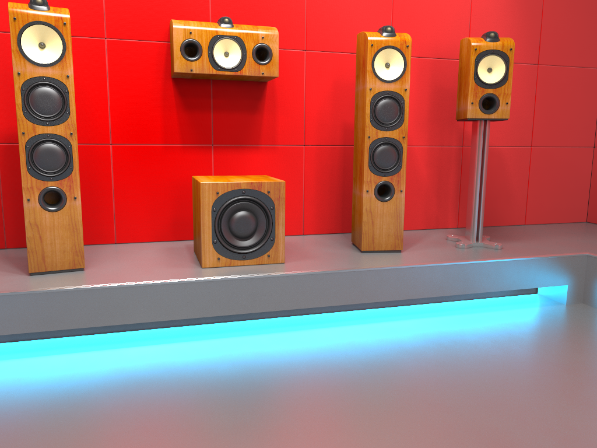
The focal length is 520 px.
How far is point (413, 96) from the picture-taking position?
2974 mm

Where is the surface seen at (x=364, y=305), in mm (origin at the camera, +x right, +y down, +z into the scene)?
(311, 385, 2430)

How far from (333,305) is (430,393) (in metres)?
0.81

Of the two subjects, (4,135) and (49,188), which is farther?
(4,135)

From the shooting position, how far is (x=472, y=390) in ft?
5.42

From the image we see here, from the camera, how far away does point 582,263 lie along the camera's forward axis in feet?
8.24

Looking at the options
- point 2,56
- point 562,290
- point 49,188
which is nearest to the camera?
point 49,188

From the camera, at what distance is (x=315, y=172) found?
2.88 metres

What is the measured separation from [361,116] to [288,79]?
1.73 feet

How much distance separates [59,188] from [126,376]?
0.79 m

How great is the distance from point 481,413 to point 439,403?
121mm

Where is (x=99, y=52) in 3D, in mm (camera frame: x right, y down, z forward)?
(-949, -818, 2471)

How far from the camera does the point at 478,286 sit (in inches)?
92.8

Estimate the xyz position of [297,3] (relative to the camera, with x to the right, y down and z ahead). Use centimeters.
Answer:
(0, -115, 270)

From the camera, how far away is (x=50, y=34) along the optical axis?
1929mm

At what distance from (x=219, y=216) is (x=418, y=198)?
1419mm

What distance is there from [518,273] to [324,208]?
1.07m

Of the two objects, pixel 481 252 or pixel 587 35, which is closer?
pixel 481 252

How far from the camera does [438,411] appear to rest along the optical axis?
1.52 meters

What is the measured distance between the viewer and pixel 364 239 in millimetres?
2463

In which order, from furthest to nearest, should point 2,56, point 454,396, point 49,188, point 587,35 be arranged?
point 587,35
point 2,56
point 49,188
point 454,396

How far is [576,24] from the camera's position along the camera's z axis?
10.5ft

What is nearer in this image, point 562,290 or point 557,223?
point 562,290
